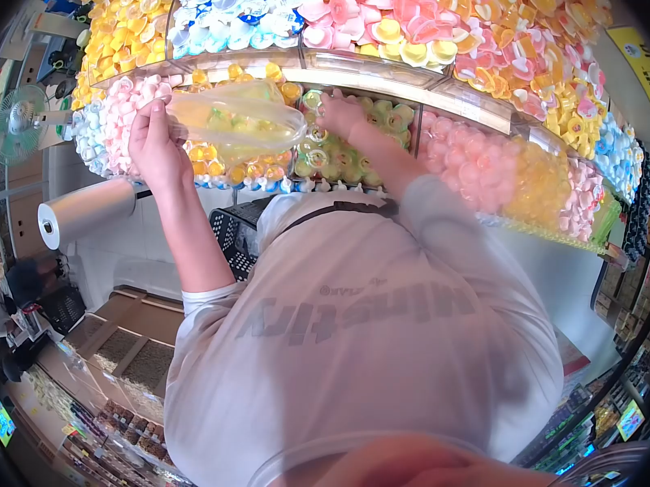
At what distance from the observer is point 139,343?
1099 millimetres

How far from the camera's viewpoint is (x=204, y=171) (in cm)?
54.0

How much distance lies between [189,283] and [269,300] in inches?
6.86

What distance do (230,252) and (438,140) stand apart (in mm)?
1183

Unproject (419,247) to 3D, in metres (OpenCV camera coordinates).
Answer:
(0.135, 0.005, 0.342)

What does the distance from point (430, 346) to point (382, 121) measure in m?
0.54

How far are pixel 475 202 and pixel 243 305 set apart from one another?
587 mm

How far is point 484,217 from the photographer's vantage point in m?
0.55

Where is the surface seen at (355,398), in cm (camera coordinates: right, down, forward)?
(2.4, 12.0, 16.5)

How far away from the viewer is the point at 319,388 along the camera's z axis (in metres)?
0.18

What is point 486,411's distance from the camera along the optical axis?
0.457 ft

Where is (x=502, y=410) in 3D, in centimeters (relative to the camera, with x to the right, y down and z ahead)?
(15.5, 14.3, 13.8)

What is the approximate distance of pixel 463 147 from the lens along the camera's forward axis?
50.0 centimetres

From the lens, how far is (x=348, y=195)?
17.80 inches

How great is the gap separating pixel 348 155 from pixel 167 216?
0.44 metres

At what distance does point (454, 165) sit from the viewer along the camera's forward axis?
0.52 m

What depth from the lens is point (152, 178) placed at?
0.791ft
